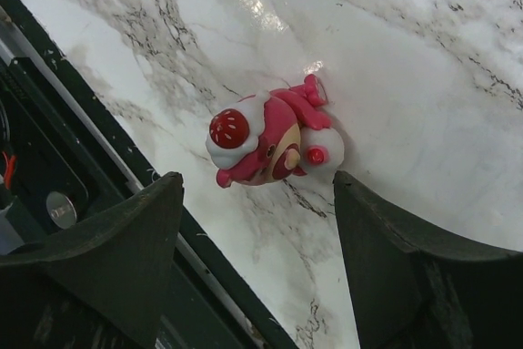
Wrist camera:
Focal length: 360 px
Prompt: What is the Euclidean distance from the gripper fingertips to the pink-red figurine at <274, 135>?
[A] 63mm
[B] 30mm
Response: [B] 30mm

